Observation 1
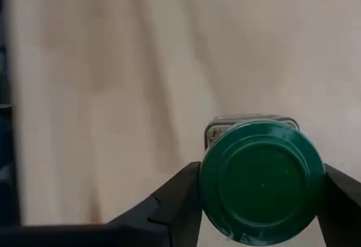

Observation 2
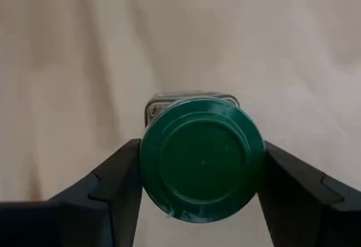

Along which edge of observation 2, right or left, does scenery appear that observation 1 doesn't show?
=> right
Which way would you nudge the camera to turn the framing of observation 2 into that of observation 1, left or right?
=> left
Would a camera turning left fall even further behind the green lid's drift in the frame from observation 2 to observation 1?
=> yes
